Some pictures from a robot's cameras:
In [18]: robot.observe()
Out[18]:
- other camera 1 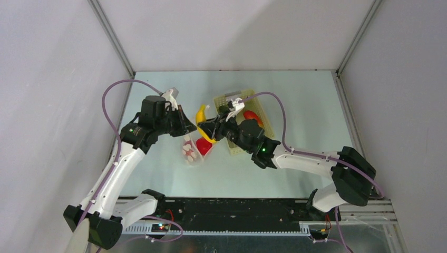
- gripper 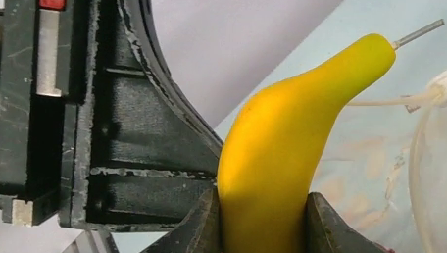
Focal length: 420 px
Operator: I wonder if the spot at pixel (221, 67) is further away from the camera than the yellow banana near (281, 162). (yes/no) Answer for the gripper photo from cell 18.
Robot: yes
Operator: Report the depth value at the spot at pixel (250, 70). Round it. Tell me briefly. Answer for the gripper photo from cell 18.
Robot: Somewhere near 70 centimeters.
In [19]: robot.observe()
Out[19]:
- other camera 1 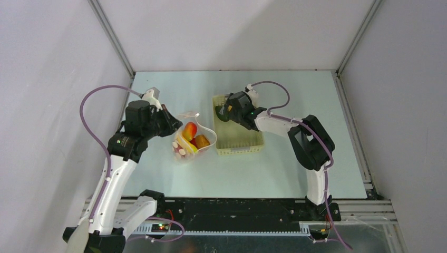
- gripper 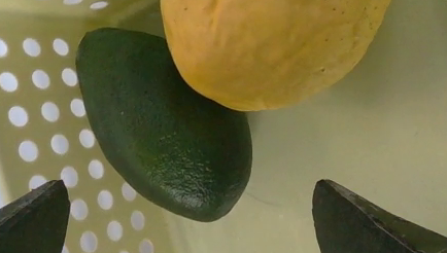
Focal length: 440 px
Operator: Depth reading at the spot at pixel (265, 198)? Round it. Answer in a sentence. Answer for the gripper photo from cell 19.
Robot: It's about 20 centimeters away.
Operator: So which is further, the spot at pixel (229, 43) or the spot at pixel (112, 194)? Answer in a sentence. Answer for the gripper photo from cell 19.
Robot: That would be the spot at pixel (112, 194).
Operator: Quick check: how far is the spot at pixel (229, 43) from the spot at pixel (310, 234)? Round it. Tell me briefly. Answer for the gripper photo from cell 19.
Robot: Just about 10 centimeters.
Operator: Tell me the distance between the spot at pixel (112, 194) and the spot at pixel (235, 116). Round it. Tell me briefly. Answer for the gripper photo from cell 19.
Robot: About 8 centimeters apart.
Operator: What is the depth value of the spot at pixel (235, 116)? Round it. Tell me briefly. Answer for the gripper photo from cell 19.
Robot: Roughly 17 centimeters.
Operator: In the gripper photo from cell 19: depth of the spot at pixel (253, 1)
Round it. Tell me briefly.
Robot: Around 12 centimeters.
